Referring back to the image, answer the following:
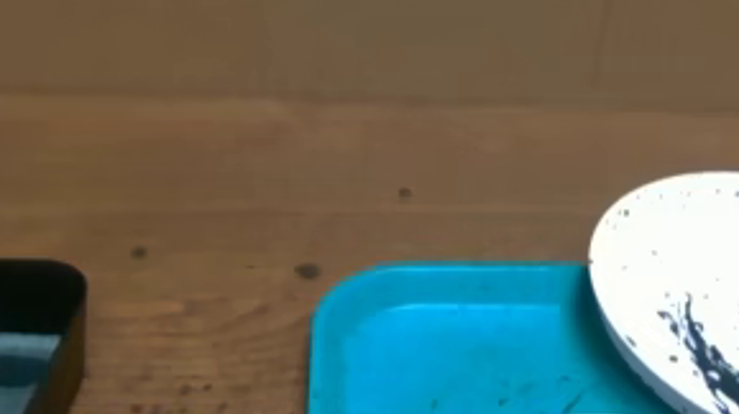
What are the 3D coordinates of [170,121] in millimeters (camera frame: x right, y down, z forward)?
(-137, -59, 572)

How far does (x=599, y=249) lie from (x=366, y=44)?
27.9cm

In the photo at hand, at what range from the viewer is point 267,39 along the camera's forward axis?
595mm

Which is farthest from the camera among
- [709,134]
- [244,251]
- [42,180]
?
[709,134]

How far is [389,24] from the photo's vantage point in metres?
0.589

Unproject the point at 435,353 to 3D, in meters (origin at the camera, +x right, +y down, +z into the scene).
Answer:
(0.029, 0.064, 0.364)

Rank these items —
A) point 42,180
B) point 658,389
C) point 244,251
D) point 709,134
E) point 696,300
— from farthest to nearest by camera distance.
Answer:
point 709,134, point 42,180, point 244,251, point 696,300, point 658,389

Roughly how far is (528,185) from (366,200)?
0.101 meters

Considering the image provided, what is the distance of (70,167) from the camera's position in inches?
20.20

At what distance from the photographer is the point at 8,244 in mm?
438

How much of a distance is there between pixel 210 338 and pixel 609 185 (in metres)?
0.267

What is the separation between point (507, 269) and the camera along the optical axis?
39.8 centimetres

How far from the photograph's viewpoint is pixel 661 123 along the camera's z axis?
0.591 m

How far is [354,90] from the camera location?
61.2cm

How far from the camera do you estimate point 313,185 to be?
0.501 meters

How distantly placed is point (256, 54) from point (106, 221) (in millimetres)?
193

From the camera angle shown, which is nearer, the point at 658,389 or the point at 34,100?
the point at 658,389

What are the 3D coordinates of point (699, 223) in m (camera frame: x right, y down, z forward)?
(0.165, 0.008, 0.414)

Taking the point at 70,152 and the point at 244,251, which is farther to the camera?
the point at 70,152

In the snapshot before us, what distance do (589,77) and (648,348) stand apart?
30.2 centimetres

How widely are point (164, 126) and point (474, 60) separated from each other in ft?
0.733

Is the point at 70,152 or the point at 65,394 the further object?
the point at 70,152

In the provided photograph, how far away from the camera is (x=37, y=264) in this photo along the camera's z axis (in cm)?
35.2
